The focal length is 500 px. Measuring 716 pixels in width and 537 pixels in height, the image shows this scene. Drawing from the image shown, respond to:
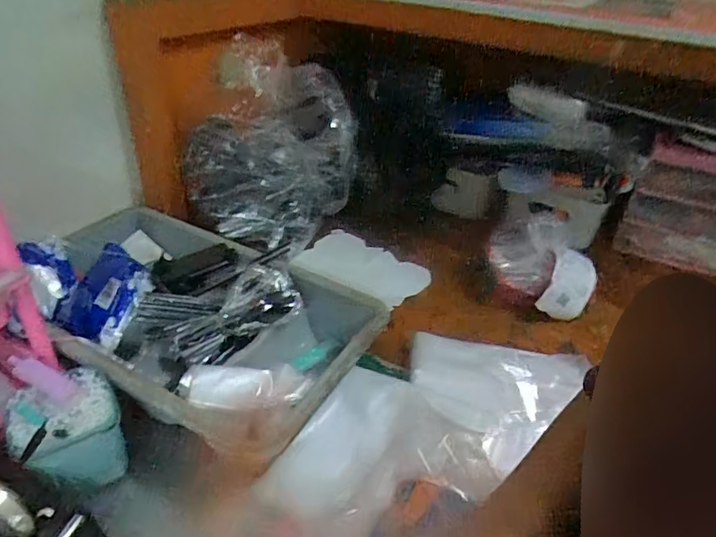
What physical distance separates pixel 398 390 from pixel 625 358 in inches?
17.00

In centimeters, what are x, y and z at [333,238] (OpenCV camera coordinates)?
(-4.9, -5.8, 98.4)

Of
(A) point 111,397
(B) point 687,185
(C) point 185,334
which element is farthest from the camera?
(B) point 687,185

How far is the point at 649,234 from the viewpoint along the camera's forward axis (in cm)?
98.1

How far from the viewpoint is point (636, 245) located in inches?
38.96

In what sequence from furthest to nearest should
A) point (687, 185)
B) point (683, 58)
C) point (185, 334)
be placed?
point (687, 185) > point (683, 58) > point (185, 334)

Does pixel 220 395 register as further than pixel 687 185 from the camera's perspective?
No

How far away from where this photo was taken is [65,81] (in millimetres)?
806

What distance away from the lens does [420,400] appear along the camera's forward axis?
62.6 cm

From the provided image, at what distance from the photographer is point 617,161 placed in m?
0.940

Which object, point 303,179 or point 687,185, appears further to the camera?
point 687,185

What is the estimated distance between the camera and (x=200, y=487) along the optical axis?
540 mm

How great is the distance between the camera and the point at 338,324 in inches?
27.89

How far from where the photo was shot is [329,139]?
832 millimetres

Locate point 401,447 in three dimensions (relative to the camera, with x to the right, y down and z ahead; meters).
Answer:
(0.051, 0.210, 0.589)

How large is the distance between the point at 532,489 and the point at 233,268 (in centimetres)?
52.7

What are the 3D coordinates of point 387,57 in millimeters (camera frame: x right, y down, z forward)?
(42, -299, 710)

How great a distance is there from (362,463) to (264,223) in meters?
0.439

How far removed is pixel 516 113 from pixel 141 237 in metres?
0.734

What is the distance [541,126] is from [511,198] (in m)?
0.148

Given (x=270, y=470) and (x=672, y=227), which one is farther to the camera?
(x=672, y=227)

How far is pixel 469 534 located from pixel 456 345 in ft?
1.365

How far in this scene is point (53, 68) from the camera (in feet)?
2.641
